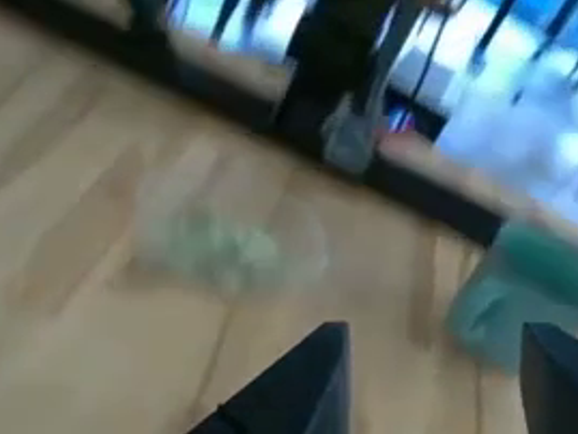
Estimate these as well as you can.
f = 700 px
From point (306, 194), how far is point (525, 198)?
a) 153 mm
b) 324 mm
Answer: b)
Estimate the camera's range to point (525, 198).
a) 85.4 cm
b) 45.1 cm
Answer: a)
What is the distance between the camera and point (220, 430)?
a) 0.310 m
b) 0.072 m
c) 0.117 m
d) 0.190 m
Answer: b)
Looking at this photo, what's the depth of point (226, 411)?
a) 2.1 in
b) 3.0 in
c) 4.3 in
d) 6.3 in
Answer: b)
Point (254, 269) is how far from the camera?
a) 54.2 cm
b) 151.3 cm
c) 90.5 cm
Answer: a)
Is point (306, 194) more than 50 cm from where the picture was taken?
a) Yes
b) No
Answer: a)
